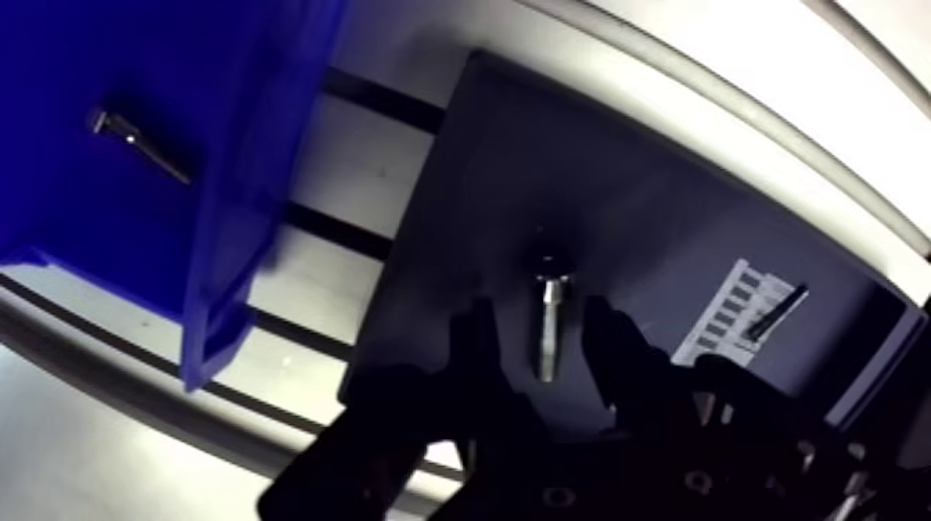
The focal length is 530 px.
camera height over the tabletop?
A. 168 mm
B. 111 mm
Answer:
A
